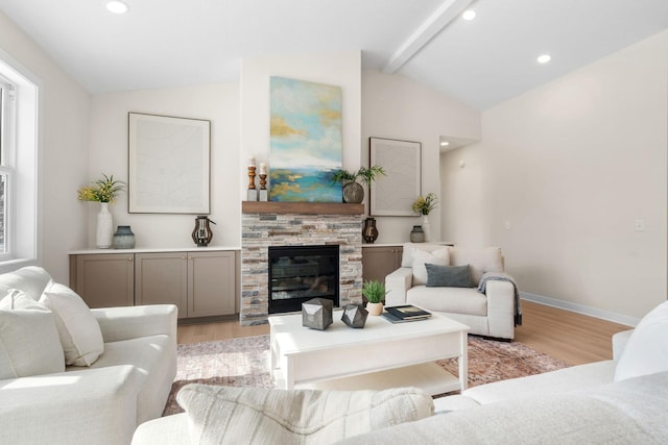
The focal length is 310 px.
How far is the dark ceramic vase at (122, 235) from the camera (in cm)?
352.3
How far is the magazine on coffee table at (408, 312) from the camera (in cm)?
220.4
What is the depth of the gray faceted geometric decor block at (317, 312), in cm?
196.1
